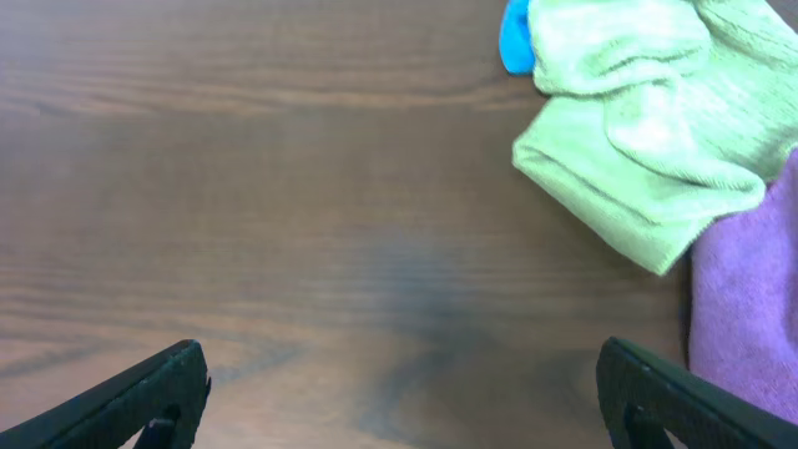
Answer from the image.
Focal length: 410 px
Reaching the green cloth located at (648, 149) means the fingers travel 156 mm right, 10 mm up and 174 mm forward.
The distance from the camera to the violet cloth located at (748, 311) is 191 mm.
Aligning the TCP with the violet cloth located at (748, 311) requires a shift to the right.
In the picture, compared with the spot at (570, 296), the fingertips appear lower.
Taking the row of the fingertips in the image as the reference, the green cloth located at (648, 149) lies above it.
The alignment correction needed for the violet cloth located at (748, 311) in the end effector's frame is 169 mm right and 47 mm down.
